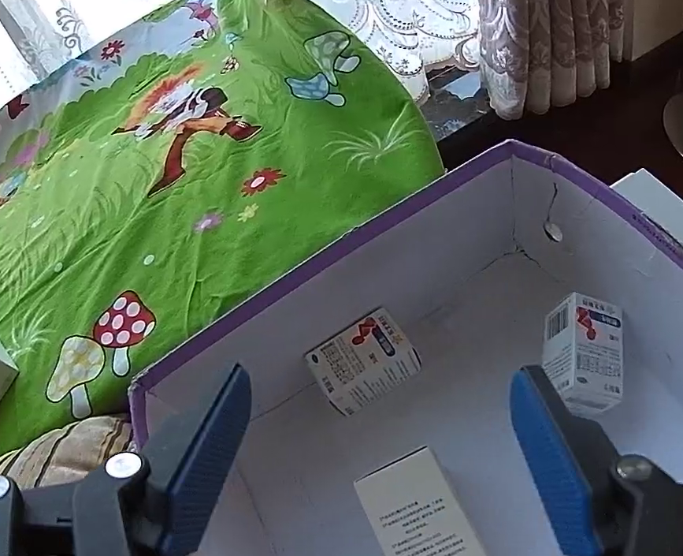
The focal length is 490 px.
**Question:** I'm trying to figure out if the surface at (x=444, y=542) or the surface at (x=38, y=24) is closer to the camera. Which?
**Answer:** The surface at (x=444, y=542).

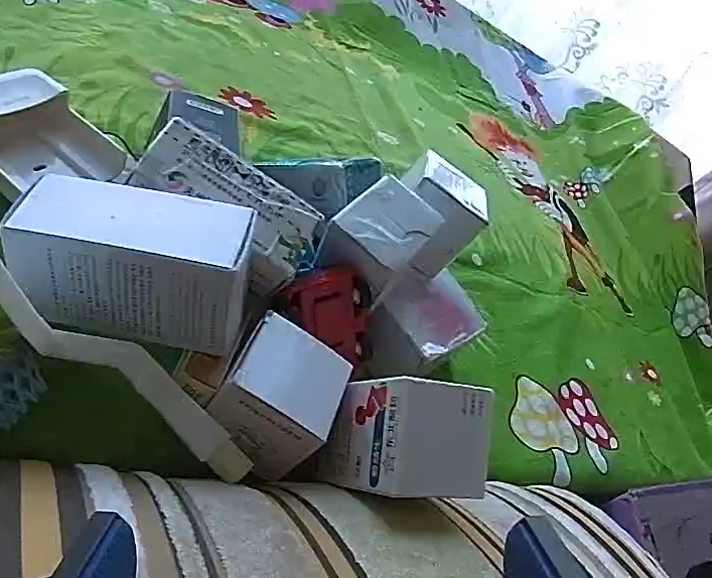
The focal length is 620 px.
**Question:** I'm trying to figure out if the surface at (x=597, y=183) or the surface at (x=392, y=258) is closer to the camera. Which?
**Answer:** The surface at (x=392, y=258).

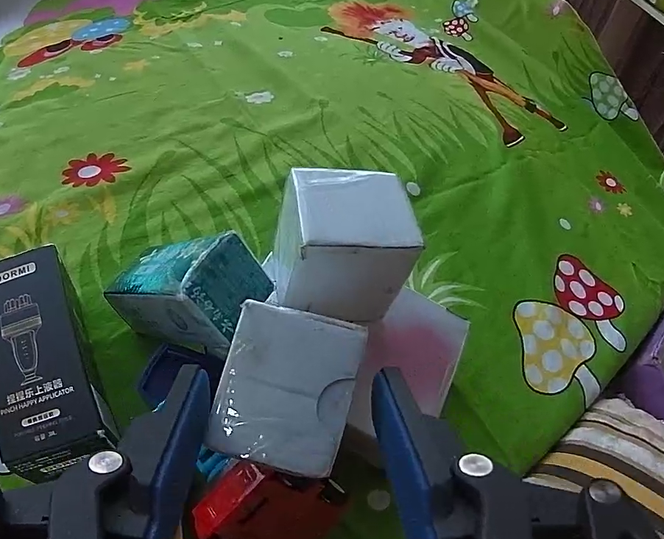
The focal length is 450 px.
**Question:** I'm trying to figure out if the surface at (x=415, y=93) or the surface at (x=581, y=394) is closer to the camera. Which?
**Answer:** The surface at (x=581, y=394).

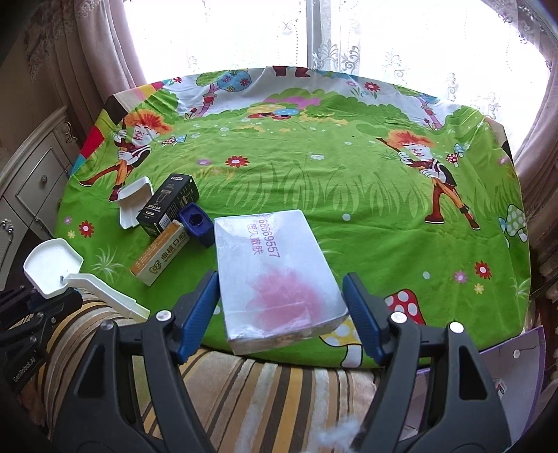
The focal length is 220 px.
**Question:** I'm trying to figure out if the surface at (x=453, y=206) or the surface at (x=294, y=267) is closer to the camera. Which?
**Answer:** The surface at (x=294, y=267).

